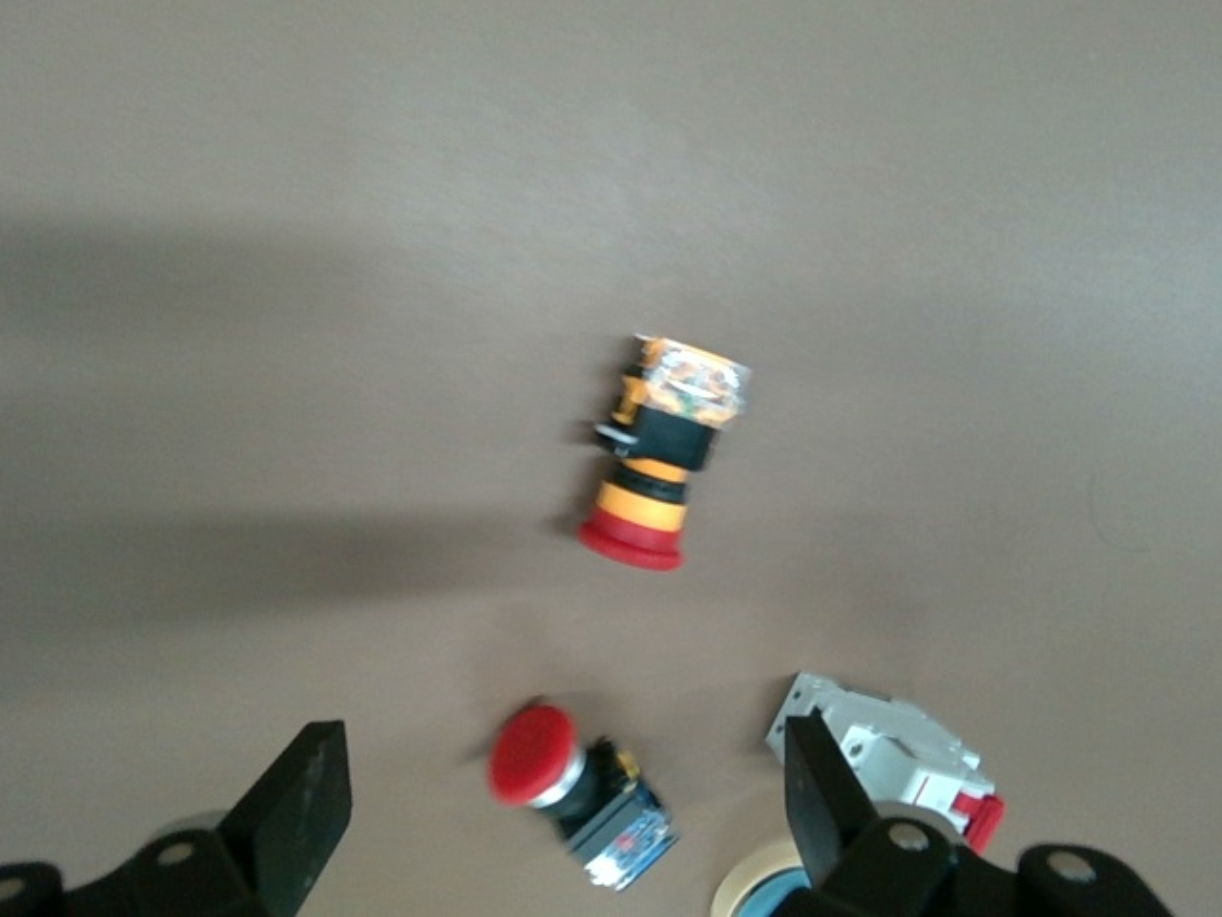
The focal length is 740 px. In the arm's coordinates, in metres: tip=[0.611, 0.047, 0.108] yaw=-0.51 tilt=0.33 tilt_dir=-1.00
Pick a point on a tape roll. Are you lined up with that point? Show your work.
Tape roll: pixel (778, 858)
Going straight down, the gripper lands at: (493, 549)
Gap right in the picture ≈ 0.125 m
Gap up in the picture ≈ -0.172 m
Picture right, in the arm's axes = (cos(yaw), sin(yaw)) = (cos(-0.51), sin(-0.51)) = (0.873, -0.488)
Picture up, in the arm's axes = (-sin(yaw), cos(yaw)) = (0.488, 0.873)
Move = gap right * picture right + gap up * picture up = 0.125 * (0.873, -0.488) + (-0.172) * (0.488, 0.873) = (0.025, -0.211) m
Goal = tip + move = (0.611, 0.047) + (0.025, -0.211) = (0.636, -0.164) m
Length of the move = sqrt(0.025^2 + (-0.211)^2) = 0.212 m
Lined up (within 0.02 m)? 0.212 >= 0.02, so no
